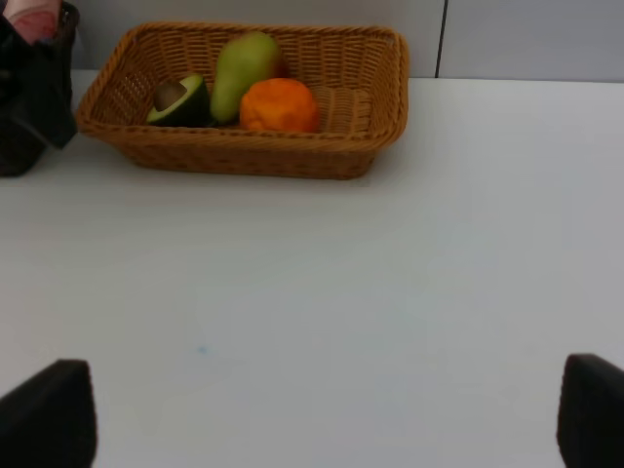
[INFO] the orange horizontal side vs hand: left
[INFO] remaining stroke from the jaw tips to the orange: 43.9 cm
